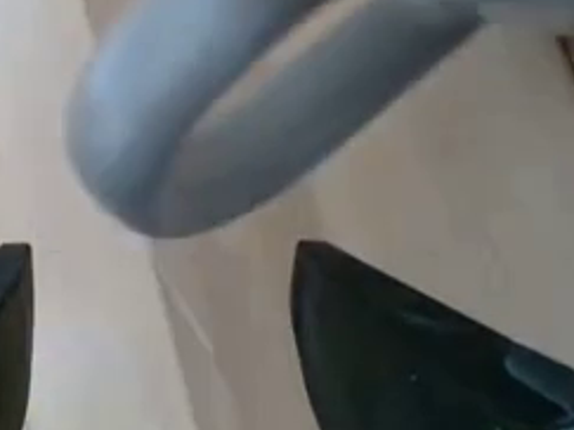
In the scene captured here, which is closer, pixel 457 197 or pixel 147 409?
pixel 457 197

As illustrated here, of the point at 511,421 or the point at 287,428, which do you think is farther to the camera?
the point at 287,428

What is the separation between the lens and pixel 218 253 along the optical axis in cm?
18.3

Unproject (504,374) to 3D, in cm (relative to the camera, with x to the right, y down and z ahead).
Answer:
(1.8, 1.3, 7.3)

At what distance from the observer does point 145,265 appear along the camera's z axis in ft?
0.628

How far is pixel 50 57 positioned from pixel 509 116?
116 mm

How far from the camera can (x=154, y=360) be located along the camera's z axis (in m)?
0.192

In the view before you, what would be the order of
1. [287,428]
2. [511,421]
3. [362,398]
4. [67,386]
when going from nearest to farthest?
1. [511,421]
2. [362,398]
3. [287,428]
4. [67,386]

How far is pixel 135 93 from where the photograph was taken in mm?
75

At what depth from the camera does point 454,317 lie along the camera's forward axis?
0.278 ft

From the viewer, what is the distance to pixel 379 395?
0.087 meters

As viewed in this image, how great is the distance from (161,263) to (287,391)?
0.136ft

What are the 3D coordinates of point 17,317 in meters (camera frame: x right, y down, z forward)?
(-0.029, 0.011, 0.081)

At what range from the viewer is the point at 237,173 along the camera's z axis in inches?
3.94

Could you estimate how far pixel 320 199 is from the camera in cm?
17.0

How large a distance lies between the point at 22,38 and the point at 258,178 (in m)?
0.130

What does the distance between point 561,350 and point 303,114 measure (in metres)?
0.073

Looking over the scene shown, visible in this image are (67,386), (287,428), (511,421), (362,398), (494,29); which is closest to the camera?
(511,421)

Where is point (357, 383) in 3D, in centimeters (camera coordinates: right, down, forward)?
(0.7, 1.9, 9.2)

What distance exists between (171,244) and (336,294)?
4.00 inches

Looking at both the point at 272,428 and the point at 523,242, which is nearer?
the point at 523,242

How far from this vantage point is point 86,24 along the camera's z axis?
19.5 centimetres
